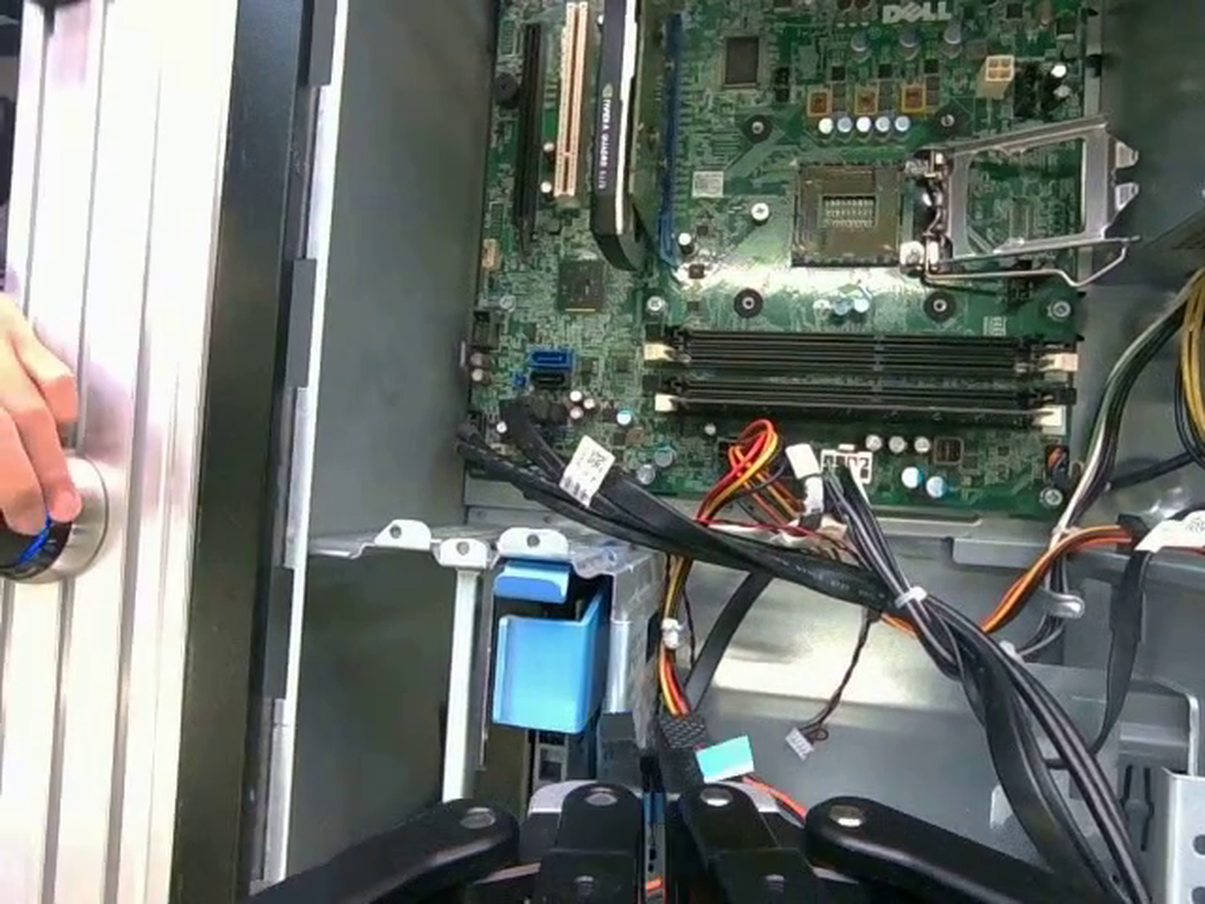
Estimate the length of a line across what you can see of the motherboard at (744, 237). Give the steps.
True size ≈ 24.2 cm
Endpoints: (484, 219), (1087, 263)
Size in pixels = sqrt((1087 - 484)^2 + (263 - 219)^2) = 605 px
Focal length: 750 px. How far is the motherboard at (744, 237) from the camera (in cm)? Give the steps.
Distance = focal length * true size / size in pixels = 750 * 24.2 / 605 = 30.0 cm
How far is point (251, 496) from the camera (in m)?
0.178
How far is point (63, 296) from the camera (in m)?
0.408
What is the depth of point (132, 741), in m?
0.388
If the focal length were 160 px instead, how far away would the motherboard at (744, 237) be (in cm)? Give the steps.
Distance = focal length * true size / size in pixels = 160 * 24.2 / 605 = 6.4 cm
